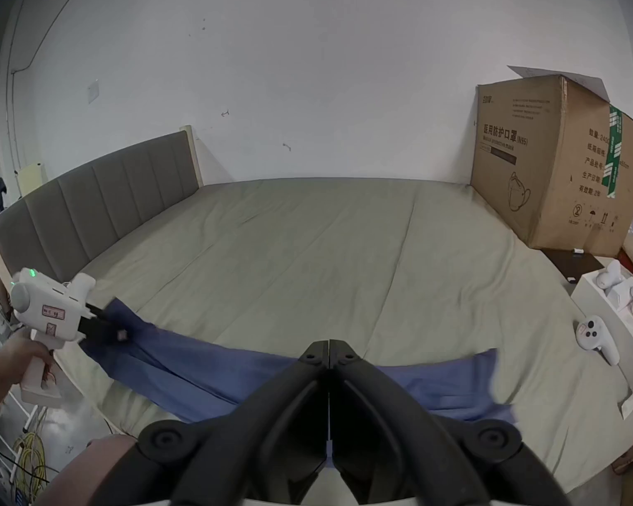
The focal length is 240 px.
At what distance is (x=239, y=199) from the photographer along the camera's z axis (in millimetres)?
954

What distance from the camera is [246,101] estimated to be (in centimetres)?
100.4

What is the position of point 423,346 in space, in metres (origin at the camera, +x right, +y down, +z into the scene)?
(0.162, 0.145, 0.317)

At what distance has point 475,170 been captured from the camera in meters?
0.90

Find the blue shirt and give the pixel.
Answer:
(205,368)

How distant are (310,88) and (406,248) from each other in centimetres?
87.9

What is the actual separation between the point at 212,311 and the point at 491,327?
50.9 cm

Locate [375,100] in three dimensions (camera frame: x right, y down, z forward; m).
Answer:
(0.261, -0.686, 0.889)

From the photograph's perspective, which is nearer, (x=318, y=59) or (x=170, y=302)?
(x=170, y=302)

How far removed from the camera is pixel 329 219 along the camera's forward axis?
2.326 feet

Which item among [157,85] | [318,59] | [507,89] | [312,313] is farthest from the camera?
[157,85]

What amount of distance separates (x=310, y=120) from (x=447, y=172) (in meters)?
0.71

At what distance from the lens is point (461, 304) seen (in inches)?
14.65

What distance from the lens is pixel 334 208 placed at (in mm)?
771

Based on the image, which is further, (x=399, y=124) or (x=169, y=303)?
(x=399, y=124)

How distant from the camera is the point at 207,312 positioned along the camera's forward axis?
1.366 feet

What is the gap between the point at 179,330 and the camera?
379mm

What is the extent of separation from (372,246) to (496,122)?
74.6 cm
